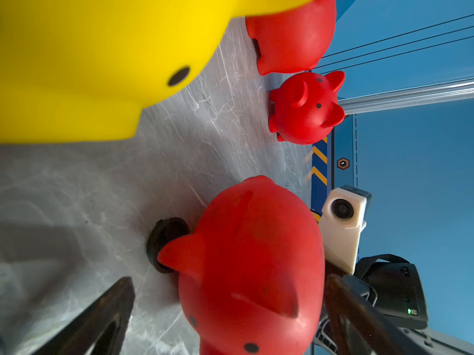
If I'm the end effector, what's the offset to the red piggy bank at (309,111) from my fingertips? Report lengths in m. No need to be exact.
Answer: Right by 0.11 m, up by 0.03 m and forward by 0.23 m
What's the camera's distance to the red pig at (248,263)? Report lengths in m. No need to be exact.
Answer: 0.10 m
